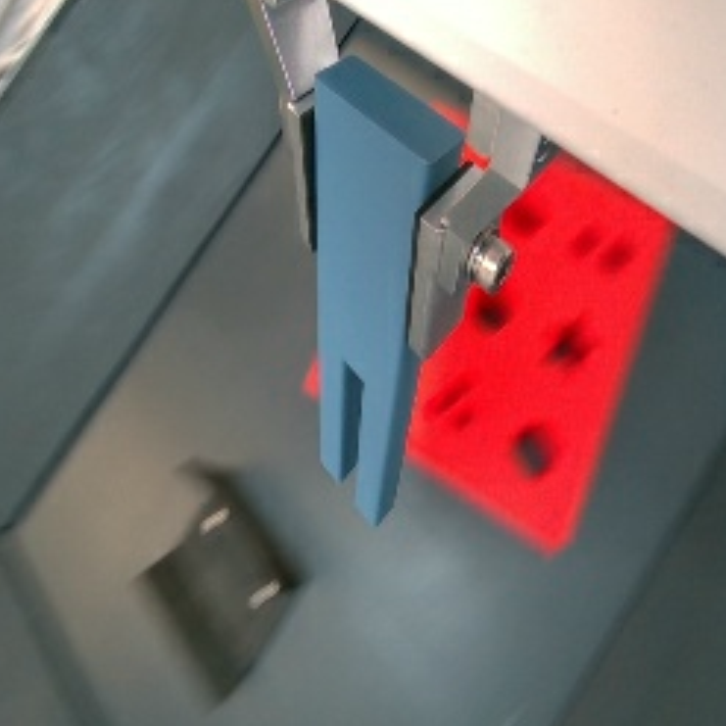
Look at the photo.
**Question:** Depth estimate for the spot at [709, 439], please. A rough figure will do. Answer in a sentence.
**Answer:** The spot at [709, 439] is at a depth of 38 cm.

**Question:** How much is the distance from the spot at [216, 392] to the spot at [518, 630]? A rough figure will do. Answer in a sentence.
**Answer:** The estimated distance from the spot at [518, 630] to the spot at [216, 392] is 34 cm.

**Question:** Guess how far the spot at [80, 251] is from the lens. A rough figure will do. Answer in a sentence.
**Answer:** Looking through the camera, the spot at [80, 251] is about 49 cm away.

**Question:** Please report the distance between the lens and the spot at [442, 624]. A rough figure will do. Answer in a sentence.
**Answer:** The spot at [442, 624] has a depth from the camera of 40 cm.

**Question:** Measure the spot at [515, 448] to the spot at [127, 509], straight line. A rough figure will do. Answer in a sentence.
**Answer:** The distance separating the spot at [515, 448] and the spot at [127, 509] is roughly 40 cm.

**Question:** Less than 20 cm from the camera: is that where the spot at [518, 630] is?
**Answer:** No

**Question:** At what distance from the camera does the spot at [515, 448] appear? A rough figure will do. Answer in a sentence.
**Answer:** The estimated depth of the spot at [515, 448] from the camera is 37 cm.

